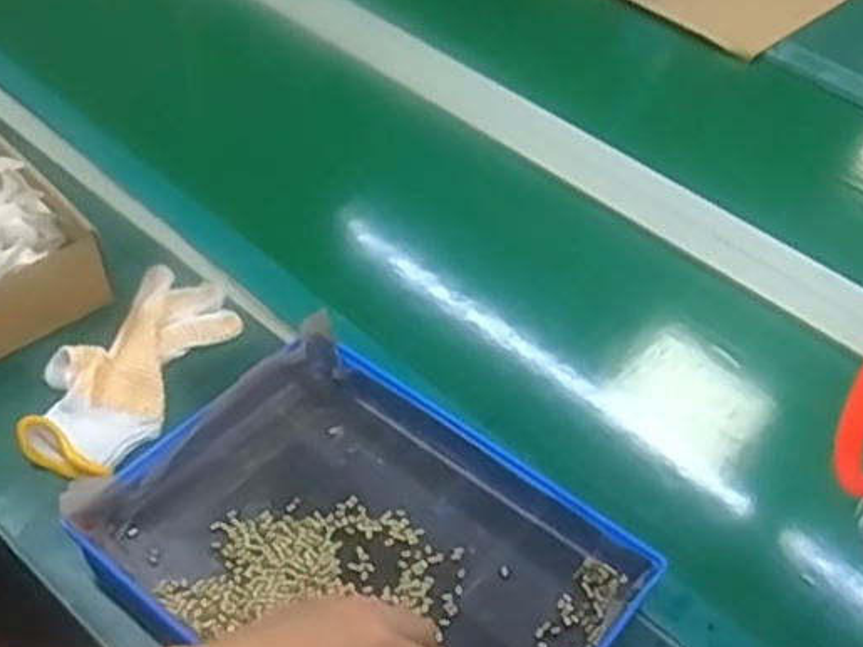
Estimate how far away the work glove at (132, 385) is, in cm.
72.8
